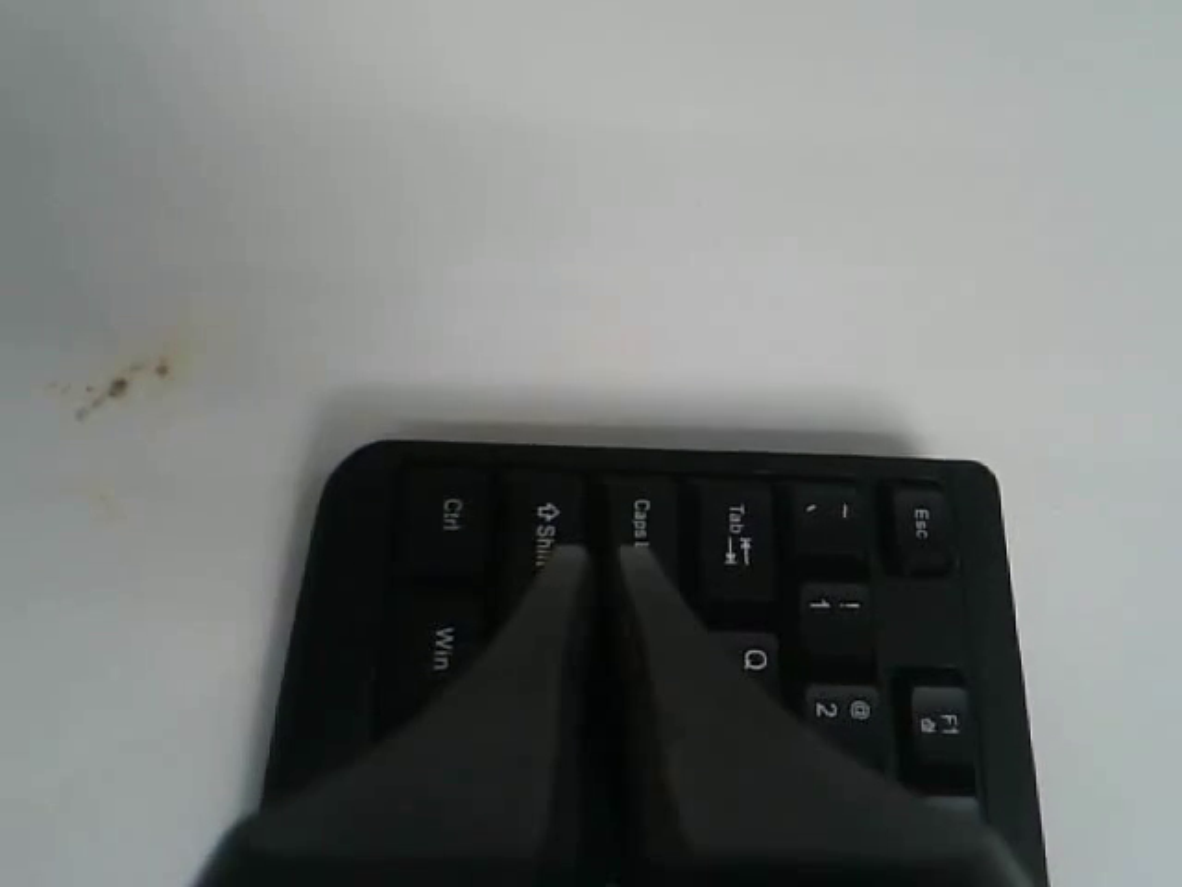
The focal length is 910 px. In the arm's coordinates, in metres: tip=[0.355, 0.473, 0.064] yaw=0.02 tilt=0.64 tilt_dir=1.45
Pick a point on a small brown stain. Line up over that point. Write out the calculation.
Small brown stain: pixel (120, 385)
Going straight down, the gripper lands at: (554, 662)
Gap right in the image ~ -0.094 m
Gap up in the image ~ 0.056 m
Image right, in the arm's axes = (cos(yaw), sin(yaw)) = (cos(0.02), sin(0.02)) = (1.000, 0.020)
Image up, in the arm's axes = (-sin(yaw), cos(yaw)) = (-0.020, 1.000)
Move = gap right * image right + gap up * image up = -0.094 * (1.000, 0.020) + 0.056 * (-0.020, 1.000) = (-0.095, 0.054) m
New position = tip + move = (0.355, 0.473) + (-0.095, 0.054) = (0.260, 0.527) m
Length of the move = sqrt((-0.095)**2 + 0.054**2) = 0.109 m
Lined up before the move (within 0.02 m)? 0.109 >= 0.02, so no
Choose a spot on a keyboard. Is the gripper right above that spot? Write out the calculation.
Keyboard: pixel (843, 621)
Going straight down, the gripper lands at: (554, 662)
Gap right in the image ~ 0.053 m
Gap up in the image ~ 0.008 m
Image right, in the arm's axes = (cos(yaw), sin(yaw)) = (cos(0.02), sin(0.02)) = (1.000, 0.020)
Image up, in the arm's axes = (-sin(yaw), cos(yaw)) = (-0.020, 1.000)
Move = gap right * image right + gap up * image up = 0.053 * (1.000, 0.020) + 0.008 * (-0.020, 1.000) = (0.053, 0.009) m
New position = tip + move = (0.355, 0.473) + (0.053, 0.009) = (0.408, 0.482) m
Length of the move = sqrt(0.053**2 + 0.009**2) = 0.054 m
Lined up (within 0.02 m)? 0.054 >= 0.02, so no
